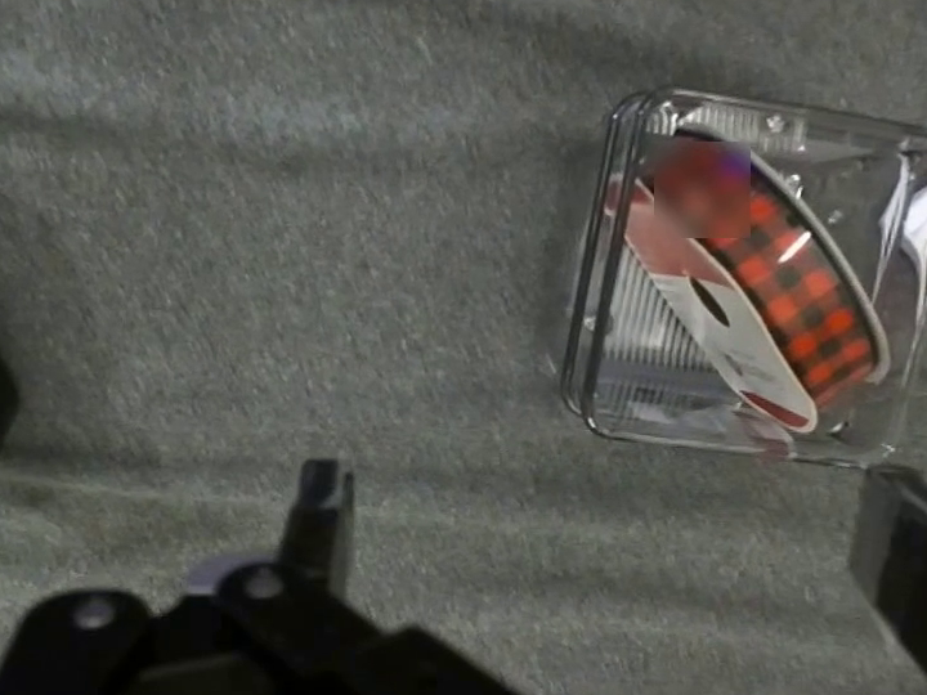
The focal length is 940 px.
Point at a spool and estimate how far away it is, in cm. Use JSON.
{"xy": [792, 296], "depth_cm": 25.2}
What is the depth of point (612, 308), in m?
0.298
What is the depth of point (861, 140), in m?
0.272
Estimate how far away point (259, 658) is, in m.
0.106
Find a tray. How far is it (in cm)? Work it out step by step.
Pixel: (644, 348)
Opposite edges: (730, 452), (788, 105)
Size in pixels = √((788 − 730)² + (452 − 105)²) = 352 px
True size ≈ 10.7 cm
Distance = focal length × true size ÷ size in pixels = 940 × 10.7 ÷ 352 = 28.6 cm
